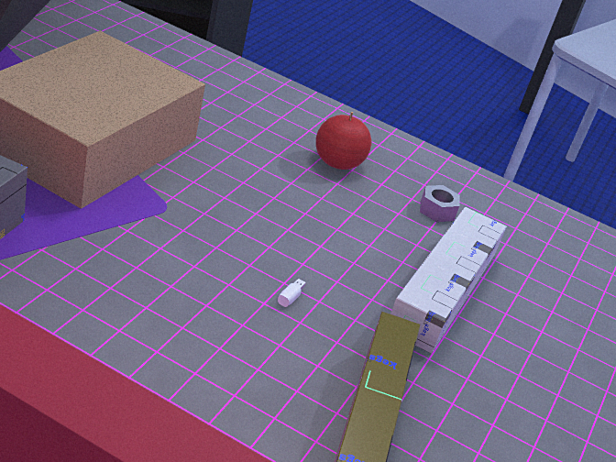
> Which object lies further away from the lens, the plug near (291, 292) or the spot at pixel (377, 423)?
the plug near (291, 292)
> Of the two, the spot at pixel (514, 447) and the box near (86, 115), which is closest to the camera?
the spot at pixel (514, 447)
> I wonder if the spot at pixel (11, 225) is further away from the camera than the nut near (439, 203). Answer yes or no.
no
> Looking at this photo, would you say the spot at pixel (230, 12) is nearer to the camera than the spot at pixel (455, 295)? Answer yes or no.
no
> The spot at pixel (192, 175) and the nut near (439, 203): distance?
10.3in
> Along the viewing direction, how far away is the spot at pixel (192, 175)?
39.9in
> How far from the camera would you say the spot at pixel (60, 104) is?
36.7in
